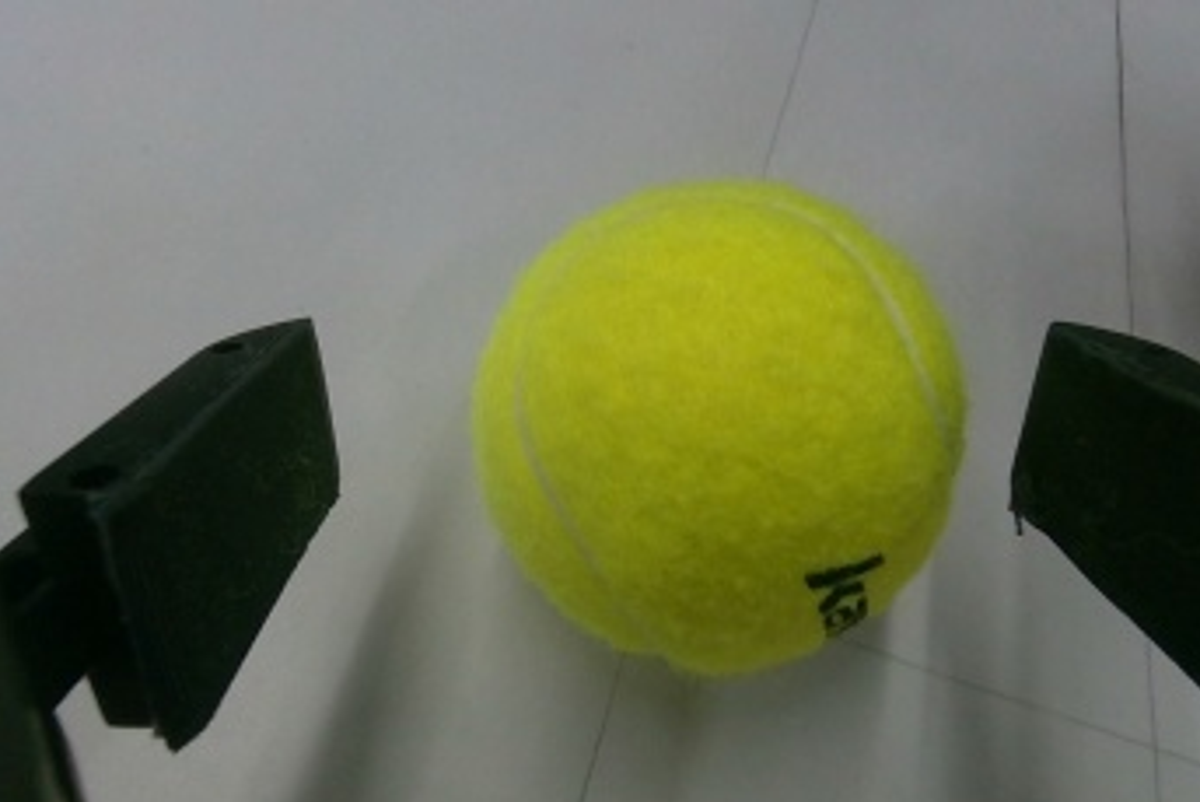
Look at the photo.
<question>What depth does the camera see the tennis ball at (722, 397) at? Reply in plain English.</question>
<answer>Roughly 78mm from the viewpoint.</answer>
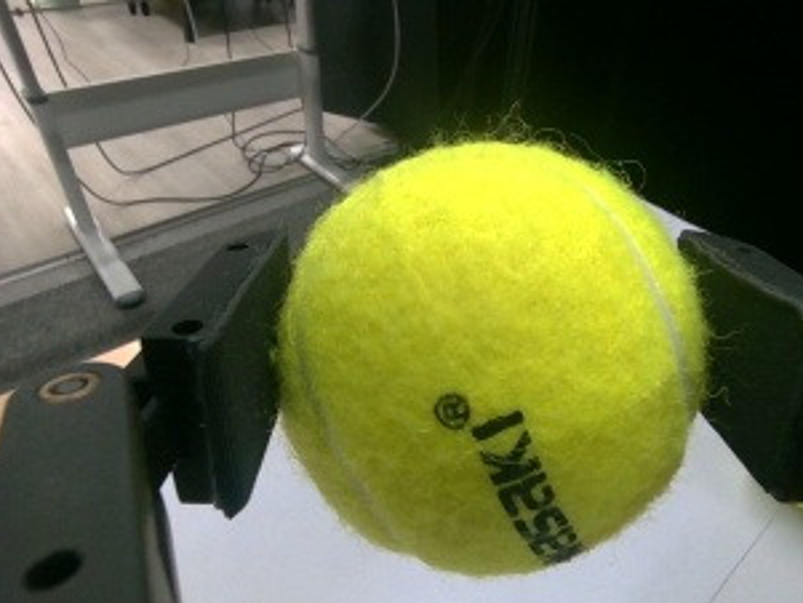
<question>What depth does the camera see the tennis ball at (489, 340) at? Reply in plain English.</question>
<answer>Roughly 76mm from the viewpoint.</answer>
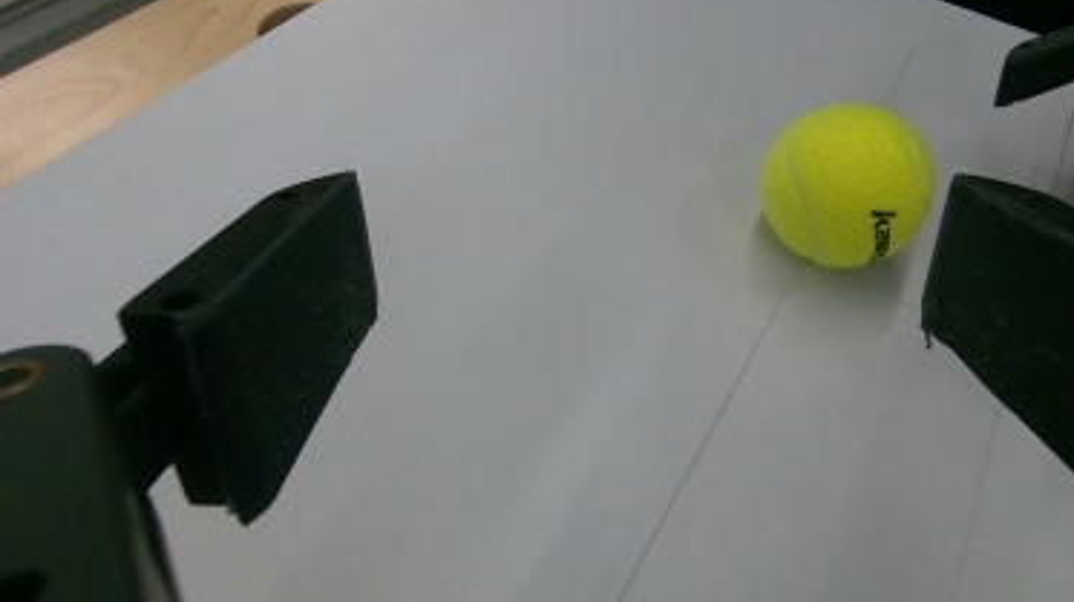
<question>What depth does the camera see the tennis ball at (850, 177) at? Reply in plain English.</question>
<answer>Roughly 229mm from the viewpoint.</answer>
